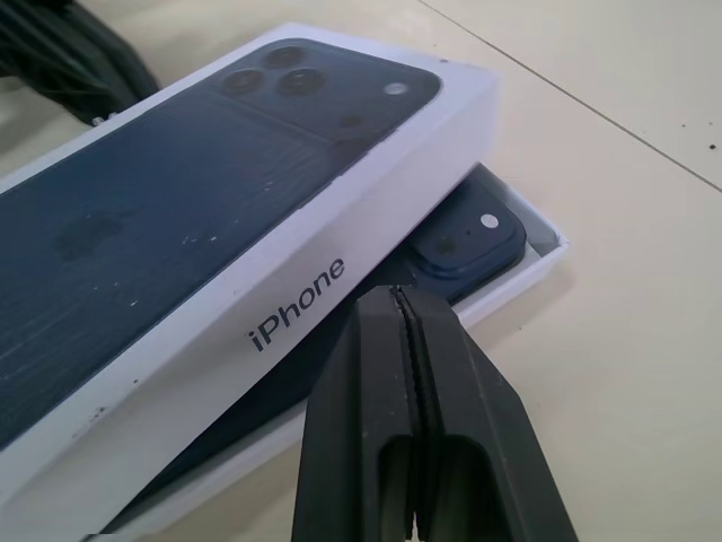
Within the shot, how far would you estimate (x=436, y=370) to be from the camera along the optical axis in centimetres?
6.5

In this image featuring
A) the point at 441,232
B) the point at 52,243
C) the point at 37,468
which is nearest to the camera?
the point at 37,468

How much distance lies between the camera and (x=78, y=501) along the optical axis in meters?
0.082

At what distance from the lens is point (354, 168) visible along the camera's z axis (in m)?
0.111

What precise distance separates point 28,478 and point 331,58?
14.5cm

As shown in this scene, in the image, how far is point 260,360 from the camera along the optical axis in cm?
10.1

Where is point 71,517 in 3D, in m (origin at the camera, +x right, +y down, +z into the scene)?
(-0.053, 0.046, 0.083)

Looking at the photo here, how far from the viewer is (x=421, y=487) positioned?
62mm

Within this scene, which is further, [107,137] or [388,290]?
[107,137]

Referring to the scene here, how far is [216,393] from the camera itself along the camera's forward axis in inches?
3.75

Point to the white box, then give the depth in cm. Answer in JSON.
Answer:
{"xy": [530, 263], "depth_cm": 15.5}

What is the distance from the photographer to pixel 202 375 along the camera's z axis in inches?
3.56

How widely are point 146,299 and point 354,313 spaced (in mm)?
44

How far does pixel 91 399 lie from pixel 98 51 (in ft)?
0.439

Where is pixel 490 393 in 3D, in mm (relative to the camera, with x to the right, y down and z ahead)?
(20, 18, 65)

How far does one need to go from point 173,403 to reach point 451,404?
0.057 m

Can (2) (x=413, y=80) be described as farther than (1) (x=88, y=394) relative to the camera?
Yes

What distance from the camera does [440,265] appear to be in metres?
0.140
